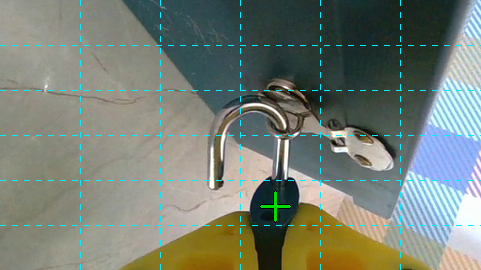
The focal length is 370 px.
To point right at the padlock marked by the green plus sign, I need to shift 0.2cm right and 1.1cm up.
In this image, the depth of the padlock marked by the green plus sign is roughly 8.6cm.
